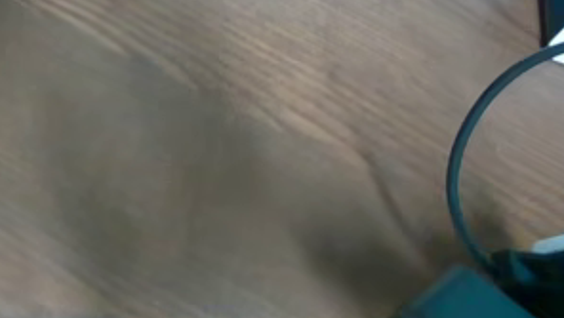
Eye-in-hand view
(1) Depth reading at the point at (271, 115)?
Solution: 0.499 meters.
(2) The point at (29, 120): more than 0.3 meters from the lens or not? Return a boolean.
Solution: True
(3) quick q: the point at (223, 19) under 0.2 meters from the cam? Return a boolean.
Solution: False
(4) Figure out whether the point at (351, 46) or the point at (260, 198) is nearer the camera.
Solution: The point at (260, 198).
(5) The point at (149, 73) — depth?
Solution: 0.474 meters.
